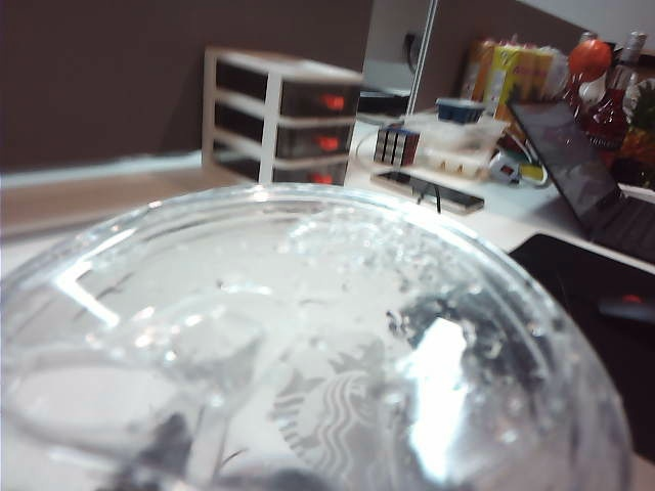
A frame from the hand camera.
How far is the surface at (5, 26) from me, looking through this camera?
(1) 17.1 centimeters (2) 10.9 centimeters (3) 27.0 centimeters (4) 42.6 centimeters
(4)
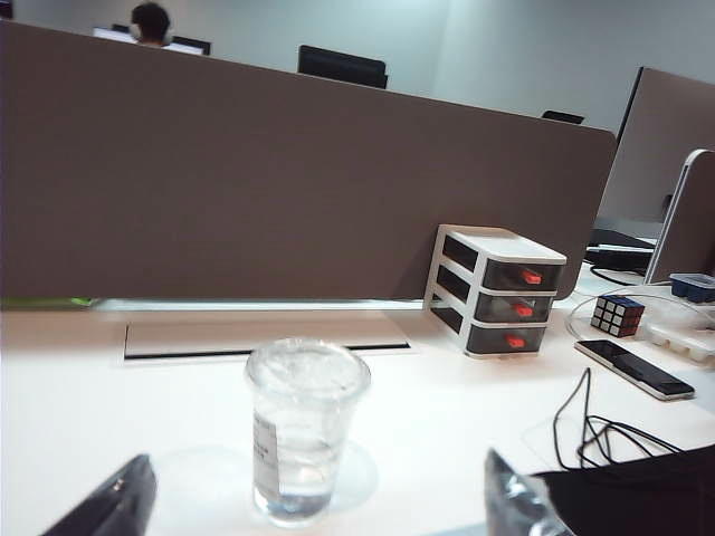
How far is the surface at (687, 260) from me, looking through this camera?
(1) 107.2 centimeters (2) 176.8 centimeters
(1)
